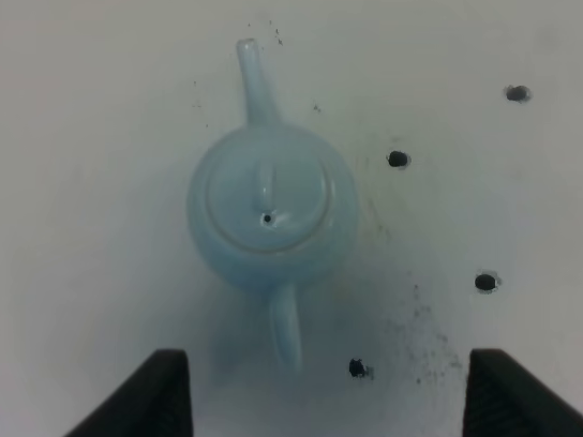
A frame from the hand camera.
The distance from the camera to the handle at (286, 332) is 11.8 in.
Pixel (85, 54) has a depth from the camera of 13.6 in.
Pixel (125, 299) is at a depth of 12.3 in.
